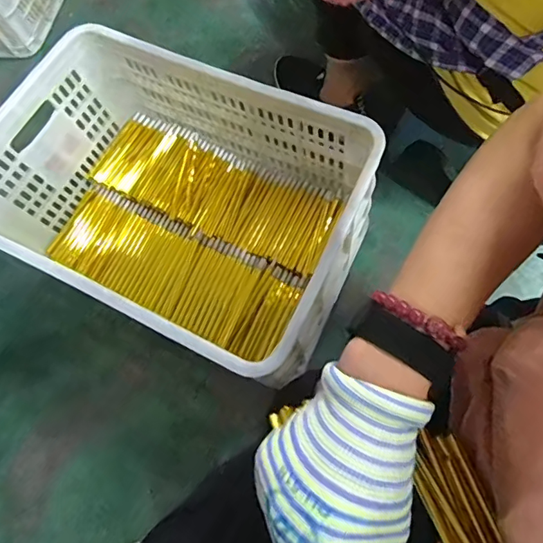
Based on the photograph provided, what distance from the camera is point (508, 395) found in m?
0.316

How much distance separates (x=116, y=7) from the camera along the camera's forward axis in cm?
110.4

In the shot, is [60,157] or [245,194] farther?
[245,194]

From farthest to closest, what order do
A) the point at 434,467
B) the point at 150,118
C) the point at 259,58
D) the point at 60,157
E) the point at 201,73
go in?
the point at 259,58 > the point at 150,118 > the point at 60,157 > the point at 201,73 > the point at 434,467

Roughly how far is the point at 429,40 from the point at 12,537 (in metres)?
0.915

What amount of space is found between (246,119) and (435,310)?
0.530 metres

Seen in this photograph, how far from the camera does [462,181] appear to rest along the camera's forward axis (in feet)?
1.022

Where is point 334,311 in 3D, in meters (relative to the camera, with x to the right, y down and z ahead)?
(0.108, 0.058, 0.819)

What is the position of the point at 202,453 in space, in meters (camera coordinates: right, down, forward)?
(-0.101, 0.265, 0.803)

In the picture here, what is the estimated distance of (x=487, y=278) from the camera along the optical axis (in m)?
0.308

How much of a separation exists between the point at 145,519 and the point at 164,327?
1.225ft

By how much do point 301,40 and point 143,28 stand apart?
15.30 inches

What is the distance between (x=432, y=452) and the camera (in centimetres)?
40.1

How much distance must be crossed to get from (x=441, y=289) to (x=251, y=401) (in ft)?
1.878

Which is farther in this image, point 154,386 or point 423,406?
point 154,386

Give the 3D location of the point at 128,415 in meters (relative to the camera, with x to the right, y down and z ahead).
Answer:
(-0.227, 0.221, 0.848)

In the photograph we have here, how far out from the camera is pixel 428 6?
1.666 ft

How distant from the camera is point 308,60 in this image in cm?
96.0

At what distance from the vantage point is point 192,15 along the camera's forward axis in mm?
1076

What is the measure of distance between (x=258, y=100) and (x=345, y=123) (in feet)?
0.449

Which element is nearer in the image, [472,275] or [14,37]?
[472,275]

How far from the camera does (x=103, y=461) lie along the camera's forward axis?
2.764 feet

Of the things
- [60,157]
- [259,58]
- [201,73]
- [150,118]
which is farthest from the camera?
[259,58]
